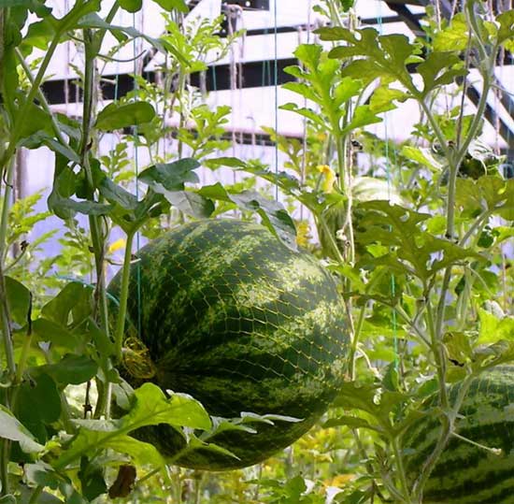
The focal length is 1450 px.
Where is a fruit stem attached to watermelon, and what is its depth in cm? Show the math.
Pixel: (123, 298)
Edge pixels: (117, 361), (131, 231)
Apparent size = √((131 − 117)² + (361 − 231)²) = 131 px
True size ≈ 11.8 cm
Distance from the camera = focal length × true size ÷ apparent size = 1450 × 11.8 ÷ 131 = 130.6 cm
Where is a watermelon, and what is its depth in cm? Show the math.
Pixel: (235, 334)
Edge pixels: (181, 227), (288, 444)
Apparent size = √((288 − 181)² + (444 − 227)²) = 242 px
True size ≈ 24.0 cm
Distance from the camera = focal length × true size ÷ apparent size = 1450 × 24.0 ÷ 242 = 143.8 cm
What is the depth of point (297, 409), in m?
1.451
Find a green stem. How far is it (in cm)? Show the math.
Pixel: (89, 179)
Edge pixels: (86, 30), (106, 333)
Apparent size = √((106 − 86)² + (333 − 30)²) = 304 px
True size ≈ 26.7 cm
Distance from the camera = focal length × true size ÷ apparent size = 1450 × 26.7 ÷ 304 = 127.4 cm
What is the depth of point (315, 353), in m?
1.450
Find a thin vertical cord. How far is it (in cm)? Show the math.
Pixel: (137, 190)
Edge pixels: (135, 13), (140, 333)
Apparent size = √((140 − 135)² + (333 − 13)²) = 320 px
True size ≈ 34.6 cm
Distance from the camera = focal length × true size ÷ apparent size = 1450 × 34.6 ÷ 320 = 156.8 cm
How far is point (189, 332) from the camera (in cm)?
142.8
